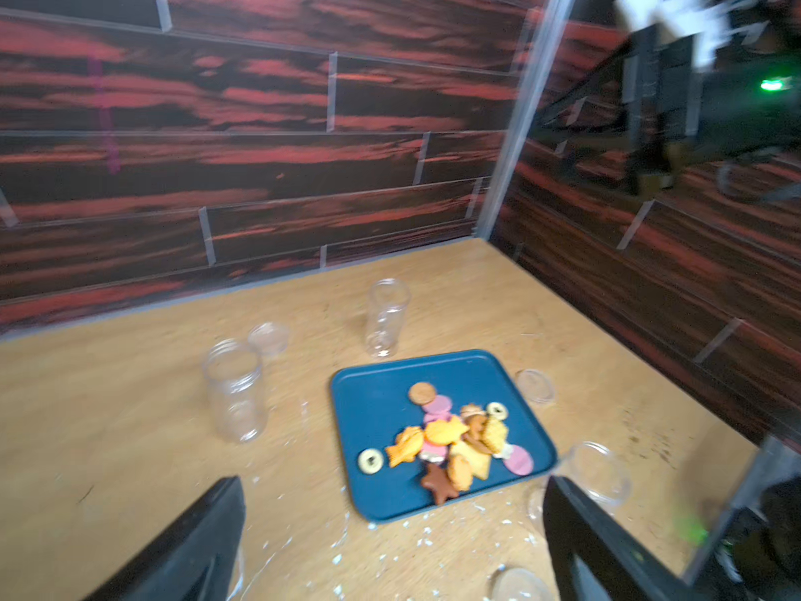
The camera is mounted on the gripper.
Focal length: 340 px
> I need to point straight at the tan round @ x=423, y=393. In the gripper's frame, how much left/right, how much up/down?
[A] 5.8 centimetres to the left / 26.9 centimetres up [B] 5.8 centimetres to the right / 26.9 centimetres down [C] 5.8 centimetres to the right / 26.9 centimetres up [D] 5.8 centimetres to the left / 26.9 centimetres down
B
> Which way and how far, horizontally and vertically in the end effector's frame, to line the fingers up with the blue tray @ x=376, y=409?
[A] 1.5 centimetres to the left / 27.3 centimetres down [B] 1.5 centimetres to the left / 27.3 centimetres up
A
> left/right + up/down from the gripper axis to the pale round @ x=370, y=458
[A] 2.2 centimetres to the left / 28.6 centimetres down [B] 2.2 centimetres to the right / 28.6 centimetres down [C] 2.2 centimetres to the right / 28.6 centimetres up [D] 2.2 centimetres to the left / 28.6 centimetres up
A
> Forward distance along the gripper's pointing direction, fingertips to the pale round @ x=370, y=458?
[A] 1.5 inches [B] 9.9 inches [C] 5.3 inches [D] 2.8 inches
B
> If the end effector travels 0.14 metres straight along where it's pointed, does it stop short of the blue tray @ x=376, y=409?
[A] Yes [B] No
A
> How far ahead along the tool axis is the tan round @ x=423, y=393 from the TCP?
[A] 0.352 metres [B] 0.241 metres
A
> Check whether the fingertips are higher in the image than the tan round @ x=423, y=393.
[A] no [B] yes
A
